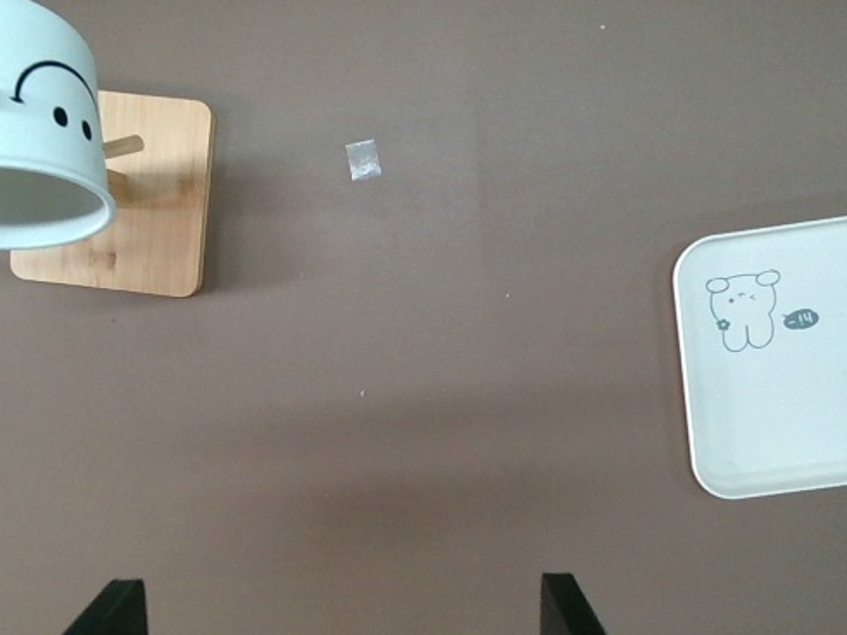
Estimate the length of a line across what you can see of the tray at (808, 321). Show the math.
Physical size ≈ 21.7 cm
Edge pixels: (800, 226), (832, 486)
Size in pixels = √((832 - 800)² + (486 - 226)²) = 262 px
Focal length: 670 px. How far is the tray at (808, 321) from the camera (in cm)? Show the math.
Depth = focal length · physical size / size in pixels = 670 · 21.7 / 262 = 55.5 cm
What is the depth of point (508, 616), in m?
0.58
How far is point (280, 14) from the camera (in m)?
0.53
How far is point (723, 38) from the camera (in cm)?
52.0
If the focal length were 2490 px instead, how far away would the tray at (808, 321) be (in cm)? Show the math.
Depth = focal length · physical size / size in pixels = 2490 · 21.7 / 262 = 206.2 cm
